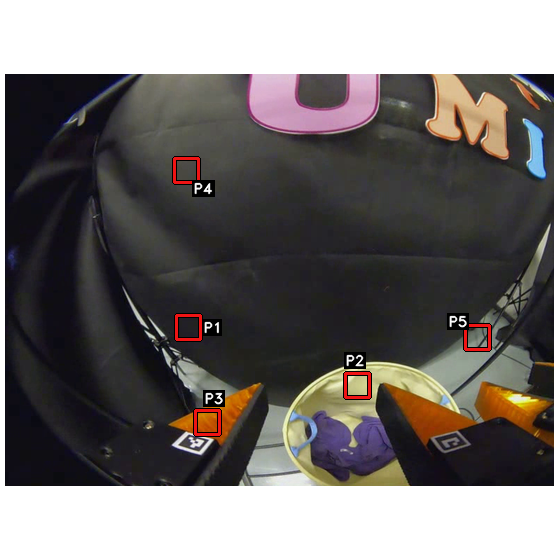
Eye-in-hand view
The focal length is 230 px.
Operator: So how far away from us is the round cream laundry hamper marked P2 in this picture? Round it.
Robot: 49 cm.
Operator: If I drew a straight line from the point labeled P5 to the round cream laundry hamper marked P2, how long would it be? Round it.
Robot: 107 cm.
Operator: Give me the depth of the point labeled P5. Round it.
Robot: 91 cm.
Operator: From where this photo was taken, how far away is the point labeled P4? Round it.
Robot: 36 cm.
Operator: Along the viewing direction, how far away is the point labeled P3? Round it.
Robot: 9 cm.
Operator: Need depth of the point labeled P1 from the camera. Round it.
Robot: 54 cm.
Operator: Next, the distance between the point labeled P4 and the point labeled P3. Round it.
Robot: 44 cm.
